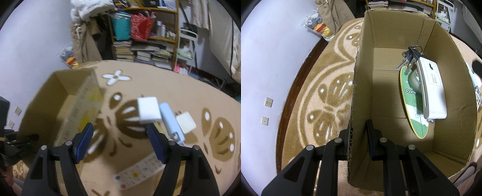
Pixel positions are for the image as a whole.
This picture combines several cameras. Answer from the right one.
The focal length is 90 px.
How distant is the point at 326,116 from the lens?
0.205 metres

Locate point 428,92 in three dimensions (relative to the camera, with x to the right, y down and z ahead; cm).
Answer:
(9.6, -0.9, 10.6)

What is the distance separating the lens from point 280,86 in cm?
67.8

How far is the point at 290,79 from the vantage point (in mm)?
772

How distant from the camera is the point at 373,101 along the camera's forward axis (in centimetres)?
17.0

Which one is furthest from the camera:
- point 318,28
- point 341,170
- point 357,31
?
point 318,28

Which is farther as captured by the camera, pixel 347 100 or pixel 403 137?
pixel 347 100

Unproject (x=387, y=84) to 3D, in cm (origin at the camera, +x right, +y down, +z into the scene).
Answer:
(5.2, -2.6, 17.3)

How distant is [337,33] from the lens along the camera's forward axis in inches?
12.60

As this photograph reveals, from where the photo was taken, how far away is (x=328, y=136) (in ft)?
0.614

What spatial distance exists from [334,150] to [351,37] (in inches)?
13.28

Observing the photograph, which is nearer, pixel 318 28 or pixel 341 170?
pixel 341 170

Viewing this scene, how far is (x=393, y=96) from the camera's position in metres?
0.165

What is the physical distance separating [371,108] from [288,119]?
1080mm

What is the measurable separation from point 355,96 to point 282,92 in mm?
1023

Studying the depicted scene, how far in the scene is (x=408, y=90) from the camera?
0.154 m

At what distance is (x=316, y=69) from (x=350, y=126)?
265 mm

